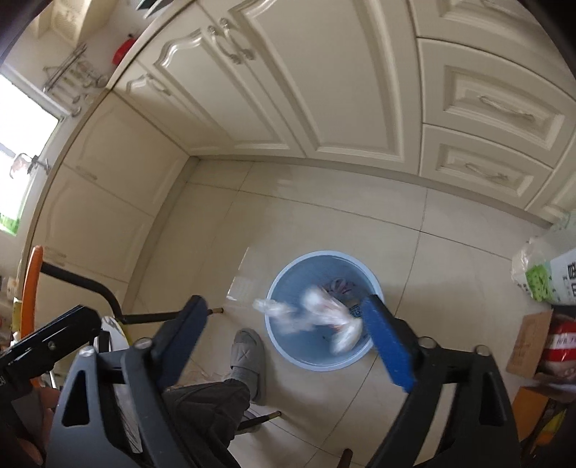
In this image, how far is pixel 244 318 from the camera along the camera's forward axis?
714 millimetres

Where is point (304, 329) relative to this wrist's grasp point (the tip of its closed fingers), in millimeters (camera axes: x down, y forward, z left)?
(192, 388, -55)

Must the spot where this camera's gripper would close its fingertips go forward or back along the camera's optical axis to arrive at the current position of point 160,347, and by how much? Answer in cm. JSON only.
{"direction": "back", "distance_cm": 5.2}

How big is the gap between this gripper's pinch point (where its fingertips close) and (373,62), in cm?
42.8

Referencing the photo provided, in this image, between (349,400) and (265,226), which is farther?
(265,226)

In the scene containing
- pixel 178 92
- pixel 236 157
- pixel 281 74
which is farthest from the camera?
pixel 236 157

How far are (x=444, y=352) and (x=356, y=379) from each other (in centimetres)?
57.7

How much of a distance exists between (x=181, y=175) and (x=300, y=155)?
0.72 meters

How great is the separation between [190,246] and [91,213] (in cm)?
52.6

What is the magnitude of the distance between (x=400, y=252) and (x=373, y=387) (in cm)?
39.2

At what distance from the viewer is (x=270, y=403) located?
0.57 m

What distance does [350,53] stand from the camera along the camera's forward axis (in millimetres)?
293

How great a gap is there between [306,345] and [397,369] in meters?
0.44

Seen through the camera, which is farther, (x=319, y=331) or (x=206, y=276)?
(x=206, y=276)

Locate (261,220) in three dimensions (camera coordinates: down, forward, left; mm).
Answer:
(-64, 825, 75)

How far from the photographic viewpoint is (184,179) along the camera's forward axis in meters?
1.13

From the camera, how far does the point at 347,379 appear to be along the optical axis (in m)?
0.51

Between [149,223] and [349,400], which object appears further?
[149,223]

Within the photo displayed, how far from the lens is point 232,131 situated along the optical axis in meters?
0.74

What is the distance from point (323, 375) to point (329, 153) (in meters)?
0.67

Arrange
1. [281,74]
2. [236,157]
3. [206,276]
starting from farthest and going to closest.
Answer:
1. [236,157]
2. [206,276]
3. [281,74]

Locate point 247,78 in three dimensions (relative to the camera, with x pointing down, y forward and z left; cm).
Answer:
(-40.3, 45.5, 8.7)

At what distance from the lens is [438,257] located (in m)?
0.52

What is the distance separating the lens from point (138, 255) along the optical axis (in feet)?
3.32

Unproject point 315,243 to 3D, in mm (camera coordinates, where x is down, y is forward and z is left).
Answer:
(19, 701, -107)

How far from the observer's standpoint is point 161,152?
0.96 metres

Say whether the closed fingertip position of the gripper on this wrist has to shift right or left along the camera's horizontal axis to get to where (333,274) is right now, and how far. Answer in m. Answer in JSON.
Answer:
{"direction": "right", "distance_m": 0.125}
